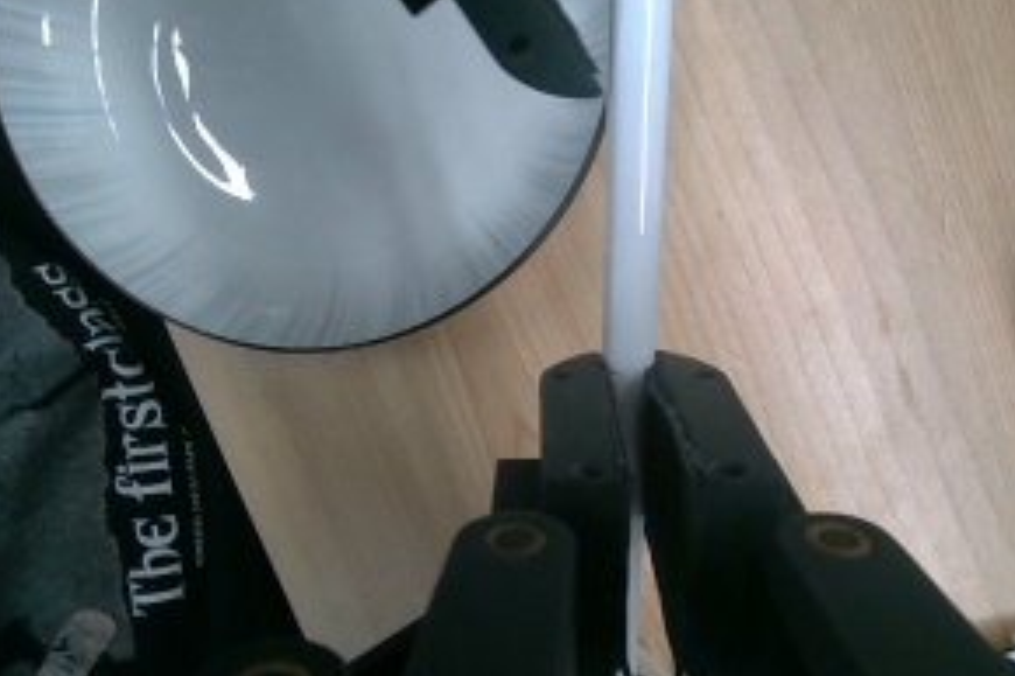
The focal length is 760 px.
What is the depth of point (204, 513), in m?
0.31
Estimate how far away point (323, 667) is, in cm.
5.5
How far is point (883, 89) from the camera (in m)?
0.23
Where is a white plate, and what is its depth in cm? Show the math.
Location: (299, 169)
Opposite edges: (19, 152), (589, 152)
Size in the image = 589 - 19 = 570 px
Actual size ≈ 16.4 cm
Depth = focal length × actual size / size in the image = 760 × 16.4 / 570 = 21.9 cm
